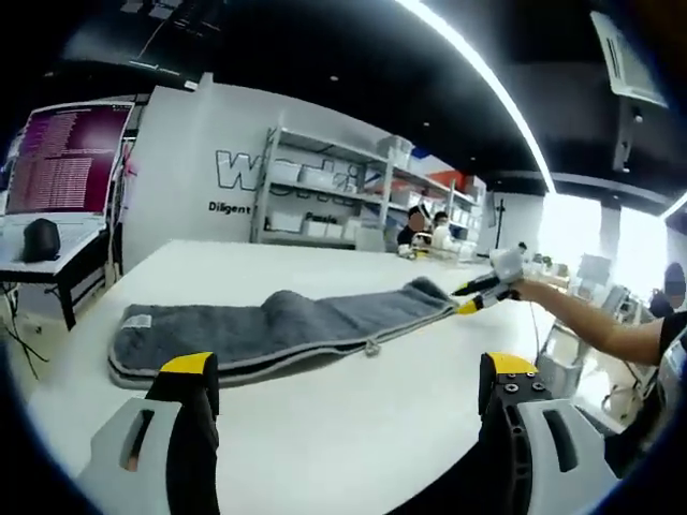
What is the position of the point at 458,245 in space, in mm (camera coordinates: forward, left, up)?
(1368, -729, 82)

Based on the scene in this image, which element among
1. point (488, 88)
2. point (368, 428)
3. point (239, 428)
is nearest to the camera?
point (239, 428)

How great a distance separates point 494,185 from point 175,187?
671.7 centimetres

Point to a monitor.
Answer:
(59, 161)

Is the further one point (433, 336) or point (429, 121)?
point (429, 121)

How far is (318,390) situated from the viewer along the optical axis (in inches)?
8.51

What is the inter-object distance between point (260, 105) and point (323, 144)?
3.479 feet

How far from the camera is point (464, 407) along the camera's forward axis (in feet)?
0.638

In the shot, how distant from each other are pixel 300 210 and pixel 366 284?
247.4 centimetres

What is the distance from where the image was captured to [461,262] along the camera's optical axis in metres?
1.399

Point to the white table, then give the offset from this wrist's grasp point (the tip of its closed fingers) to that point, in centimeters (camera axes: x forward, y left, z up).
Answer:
(322, 440), offset (2.3, 1.9, -10.5)

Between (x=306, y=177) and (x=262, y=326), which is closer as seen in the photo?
(x=262, y=326)

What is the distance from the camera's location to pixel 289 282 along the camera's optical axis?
582 mm

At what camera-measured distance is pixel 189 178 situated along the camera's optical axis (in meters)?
2.049

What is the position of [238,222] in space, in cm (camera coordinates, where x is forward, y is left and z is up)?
(253.9, 132.7, 42.8)

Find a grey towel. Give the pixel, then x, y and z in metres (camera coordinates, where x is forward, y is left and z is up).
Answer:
[279, 327], at (0.299, 0.095, -0.098)

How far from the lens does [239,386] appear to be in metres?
0.191

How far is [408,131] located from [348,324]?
389.1 centimetres

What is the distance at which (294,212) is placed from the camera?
9.548 ft

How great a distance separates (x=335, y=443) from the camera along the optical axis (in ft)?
0.477
